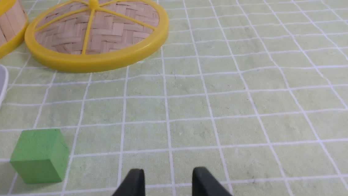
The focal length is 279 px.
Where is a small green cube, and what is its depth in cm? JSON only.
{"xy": [39, 156], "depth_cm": 23.5}
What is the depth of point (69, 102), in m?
0.34
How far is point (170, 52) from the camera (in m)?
0.40
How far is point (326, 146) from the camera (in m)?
0.27
